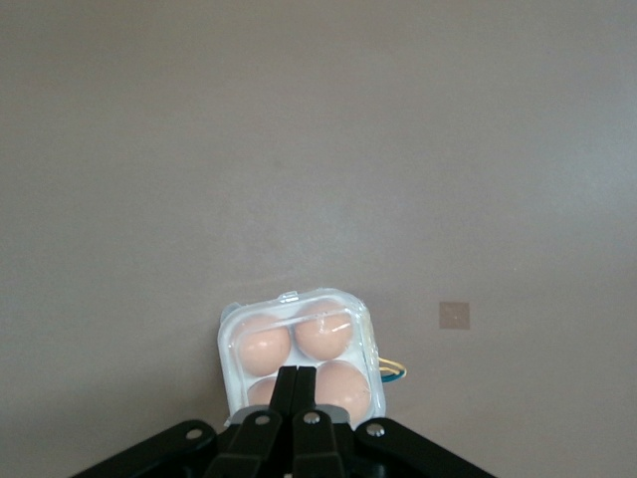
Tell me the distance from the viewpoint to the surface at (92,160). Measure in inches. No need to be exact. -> 11 in
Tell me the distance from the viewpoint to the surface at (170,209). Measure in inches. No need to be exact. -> 12 in
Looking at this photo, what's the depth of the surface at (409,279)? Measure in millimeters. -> 332 mm
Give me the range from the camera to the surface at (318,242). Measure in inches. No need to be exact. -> 13 in
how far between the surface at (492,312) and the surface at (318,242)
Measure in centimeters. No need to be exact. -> 17 cm
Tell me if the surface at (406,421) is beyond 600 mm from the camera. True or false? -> false
